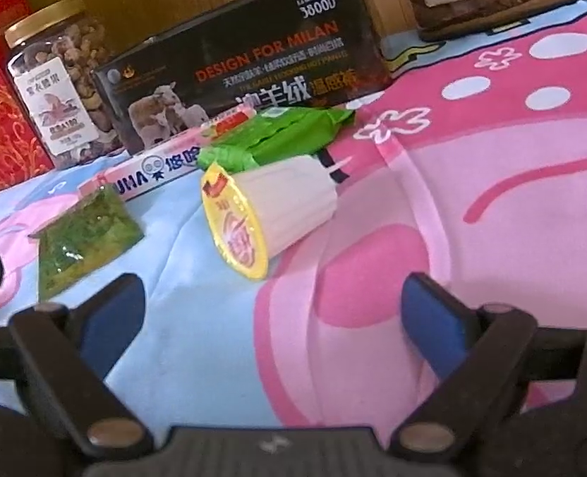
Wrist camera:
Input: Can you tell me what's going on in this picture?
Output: A gripper faces a pink and blue patterned cloth holding a tipped-over white cup with a yellow lid, small snack packages, a clear jar and a dark box.
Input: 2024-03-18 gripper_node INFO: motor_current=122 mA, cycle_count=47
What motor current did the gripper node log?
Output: The logged motor current was 122 mA.
Input: Who's farther from the camera here, point x=41, y=209 or the jelly cup at pixel x=271, y=213?
Output: point x=41, y=209
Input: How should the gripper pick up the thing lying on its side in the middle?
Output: Grip it gently around its white sides so that it isn't crushed and its lid doesn't come off.
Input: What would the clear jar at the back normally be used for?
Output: It is normally used for storing and displaying dry snacks or similar food.
